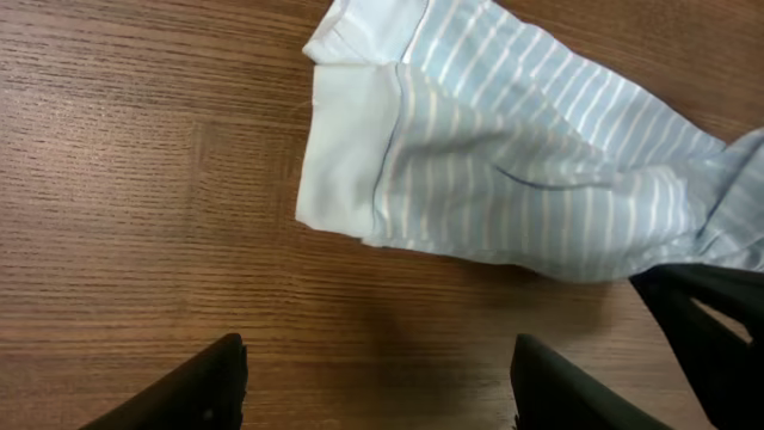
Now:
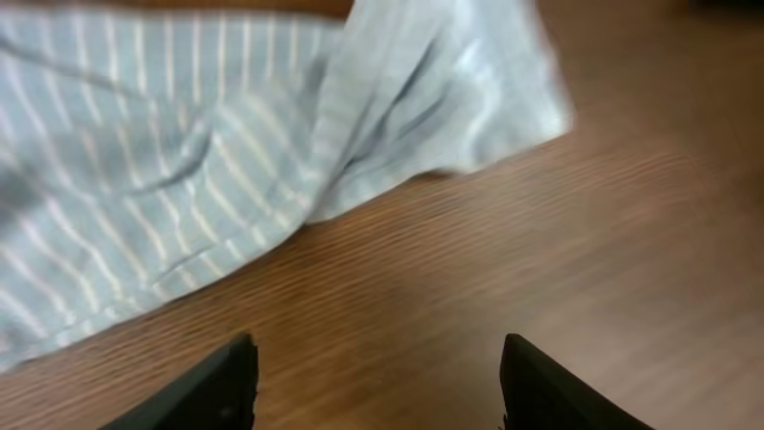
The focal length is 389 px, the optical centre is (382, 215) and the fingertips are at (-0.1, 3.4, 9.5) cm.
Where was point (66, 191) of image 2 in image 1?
[486, 157]
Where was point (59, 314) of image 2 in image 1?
[419, 228]
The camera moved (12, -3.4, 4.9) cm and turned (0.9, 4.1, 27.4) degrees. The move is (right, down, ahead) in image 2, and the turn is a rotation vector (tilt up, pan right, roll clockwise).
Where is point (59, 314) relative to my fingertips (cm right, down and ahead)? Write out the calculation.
Match in image 1: (419, 228)
Lens distortion: small
Without the rotation = (419, 228) rotated by (-0.9, -4.1, -27.4) degrees = (395, 222)
Parallax in x = 395 - 59 = 336 px
Pixels from centre = 395 - 382 = 13 px
Depth = (focal length * move right - pixels from centre * move ahead) / parallax = (389 * 12 - 13 * 4.9) / 336 = (4668 - 63.7) / 336 = 4604.3 / 336 = 13.7 cm
Right of the camera: about -11.6 cm
Down from the camera: about 3.5 cm
From the fingertips = (right, down, depth) - fingertips = (-11.6, 3.5, 13.7) - (-0.1, 3.4, 9.5) = (-11.5, 0.1, 4.2) cm
Would the fingertips close on that exact spot? no
